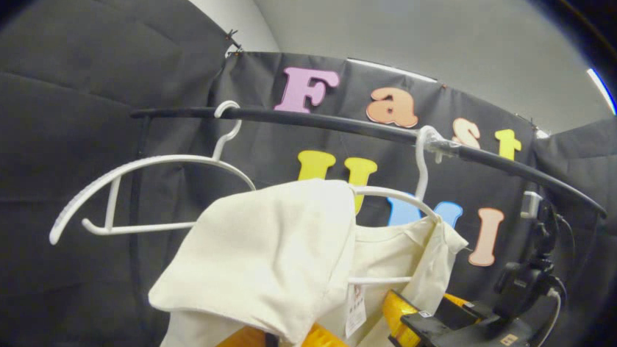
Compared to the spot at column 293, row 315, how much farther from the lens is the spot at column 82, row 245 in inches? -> 16.5
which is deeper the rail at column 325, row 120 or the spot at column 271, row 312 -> rail at column 325, row 120
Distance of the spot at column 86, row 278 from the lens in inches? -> 19.5
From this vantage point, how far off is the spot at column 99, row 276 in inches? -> 22.1
